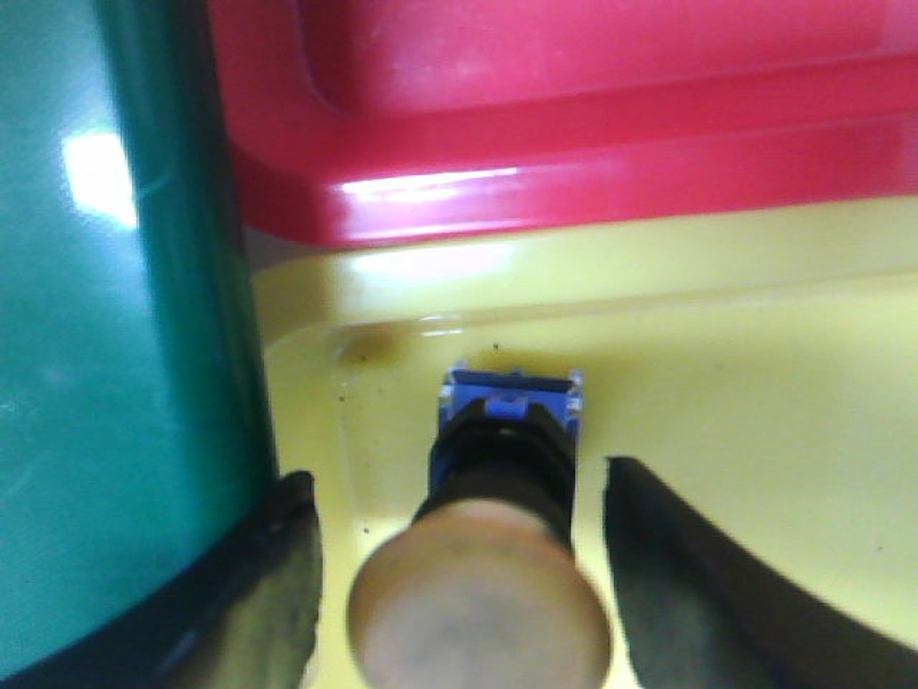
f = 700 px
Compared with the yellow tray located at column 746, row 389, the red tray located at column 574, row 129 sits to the left in the photo.
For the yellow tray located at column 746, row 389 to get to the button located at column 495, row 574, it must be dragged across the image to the left.
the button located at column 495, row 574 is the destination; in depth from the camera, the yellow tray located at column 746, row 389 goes closer
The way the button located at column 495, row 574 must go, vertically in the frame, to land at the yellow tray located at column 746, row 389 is up.
